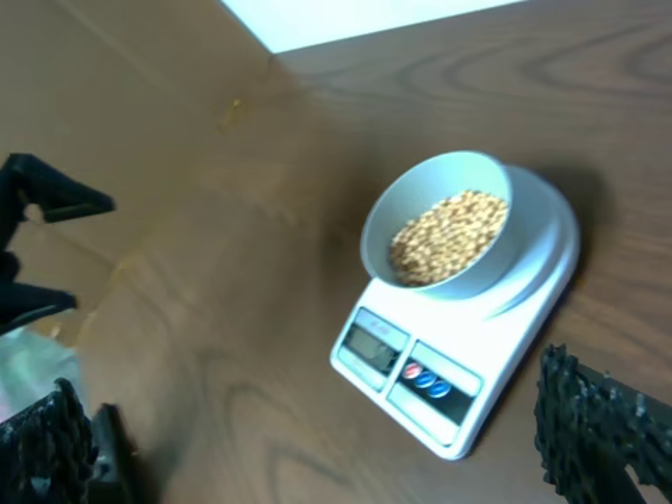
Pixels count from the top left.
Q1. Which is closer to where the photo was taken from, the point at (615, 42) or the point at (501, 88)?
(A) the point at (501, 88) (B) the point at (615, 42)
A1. (B)

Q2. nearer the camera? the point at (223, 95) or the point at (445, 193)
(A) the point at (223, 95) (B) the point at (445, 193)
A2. (B)

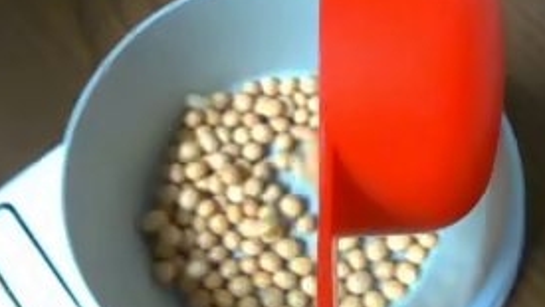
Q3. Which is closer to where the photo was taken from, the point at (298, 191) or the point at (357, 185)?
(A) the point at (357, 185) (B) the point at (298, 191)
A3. (A)

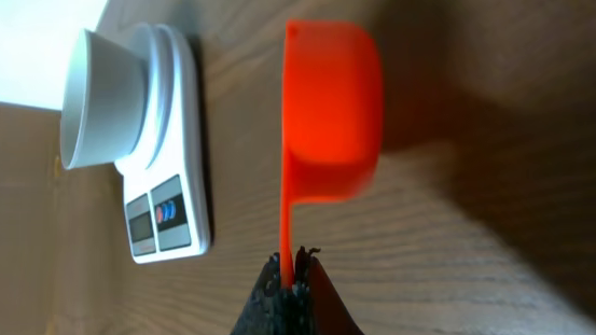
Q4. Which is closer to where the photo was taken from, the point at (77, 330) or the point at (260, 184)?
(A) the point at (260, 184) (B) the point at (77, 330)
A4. (A)

